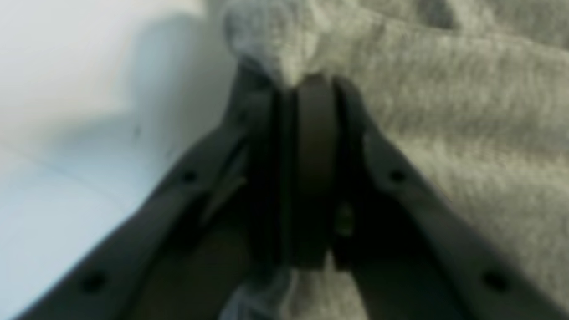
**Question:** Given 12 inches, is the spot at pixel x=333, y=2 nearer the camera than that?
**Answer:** yes

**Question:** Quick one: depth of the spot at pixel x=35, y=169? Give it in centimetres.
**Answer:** around 12.8 centimetres

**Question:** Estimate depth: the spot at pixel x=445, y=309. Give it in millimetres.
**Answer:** around 64 millimetres

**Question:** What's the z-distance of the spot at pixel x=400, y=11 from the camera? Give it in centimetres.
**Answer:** around 13.1 centimetres

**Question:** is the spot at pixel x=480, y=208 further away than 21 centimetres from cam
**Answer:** no

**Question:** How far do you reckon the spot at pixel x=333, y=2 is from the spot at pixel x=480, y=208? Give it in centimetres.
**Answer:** around 7.6 centimetres

